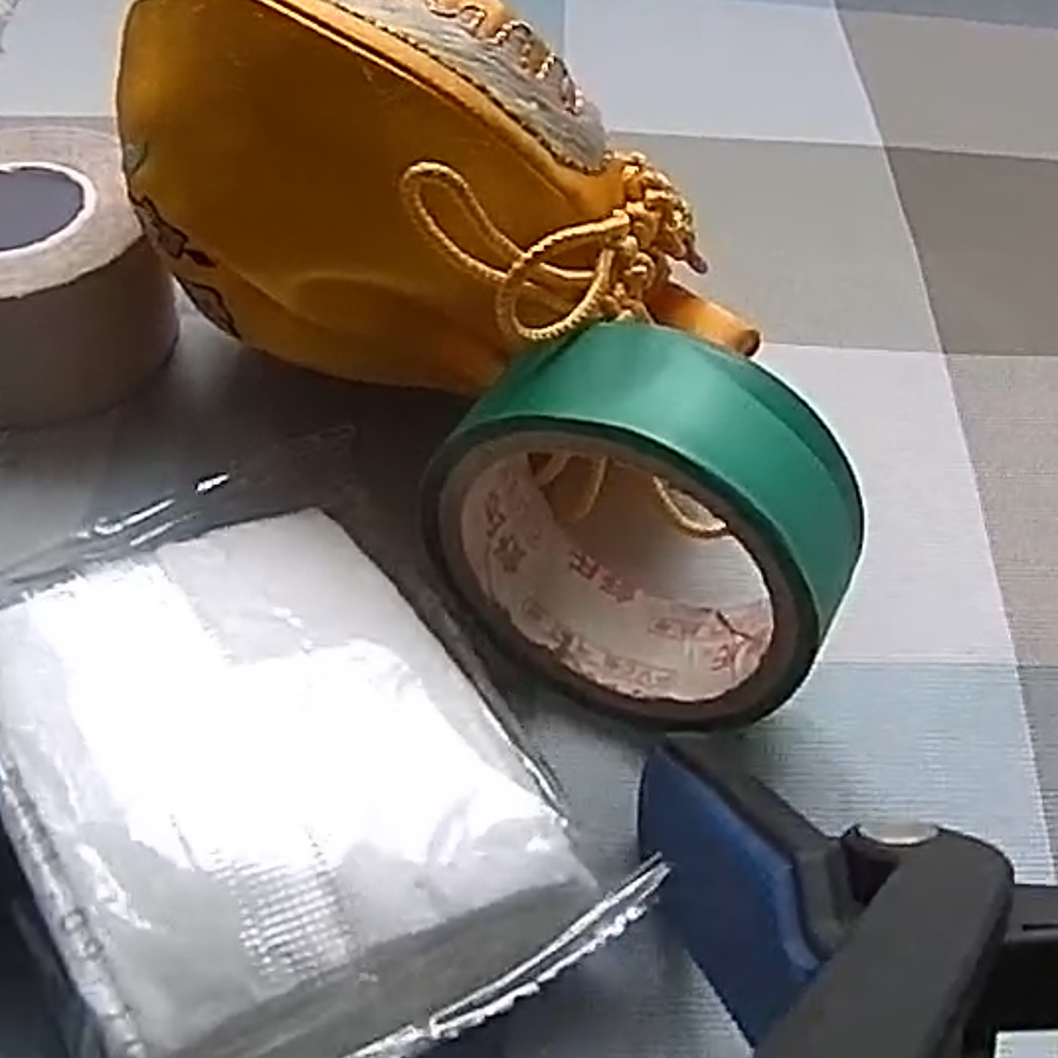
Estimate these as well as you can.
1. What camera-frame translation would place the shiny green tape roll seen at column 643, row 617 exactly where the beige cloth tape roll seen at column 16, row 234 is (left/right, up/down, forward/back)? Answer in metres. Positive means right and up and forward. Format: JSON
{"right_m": -0.083, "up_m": 0.051, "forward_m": 0.038}
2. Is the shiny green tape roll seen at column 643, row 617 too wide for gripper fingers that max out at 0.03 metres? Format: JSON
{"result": true}
